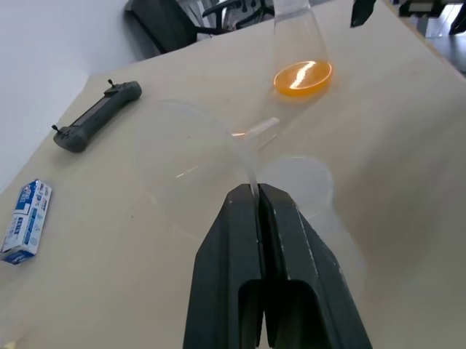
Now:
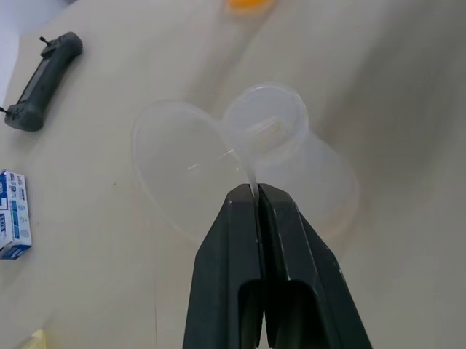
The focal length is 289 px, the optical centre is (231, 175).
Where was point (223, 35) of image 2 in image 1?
[264, 113]
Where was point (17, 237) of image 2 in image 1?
[26, 243]
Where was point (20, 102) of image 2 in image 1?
[72, 125]
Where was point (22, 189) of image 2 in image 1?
[45, 200]
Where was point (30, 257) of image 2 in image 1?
[30, 265]
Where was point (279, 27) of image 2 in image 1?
[314, 117]
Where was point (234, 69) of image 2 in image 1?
[267, 143]
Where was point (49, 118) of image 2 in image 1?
[92, 145]
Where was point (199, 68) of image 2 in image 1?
[237, 135]
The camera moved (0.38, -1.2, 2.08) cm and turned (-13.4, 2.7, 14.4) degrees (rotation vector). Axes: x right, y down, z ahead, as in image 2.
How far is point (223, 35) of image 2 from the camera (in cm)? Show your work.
Same point in image 1: (264, 113)
Lens distortion: small
Corrected for the turn = (264, 113) rotated by (13.4, -2.7, -14.4) degrees = (226, 33)
Shift in x = 226 − 223 = 3 px, too small to triangulate
Estimated depth ≈ 39.6 cm
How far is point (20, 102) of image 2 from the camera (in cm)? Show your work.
Same point in image 1: (72, 125)
Lens distortion: small
Corrected for the turn = (72, 125) rotated by (13.4, -2.7, -14.4) degrees = (27, 97)
Shift in x = 27 − 20 = 7 px, too small to triangulate
Estimated depth ≈ 52.7 cm
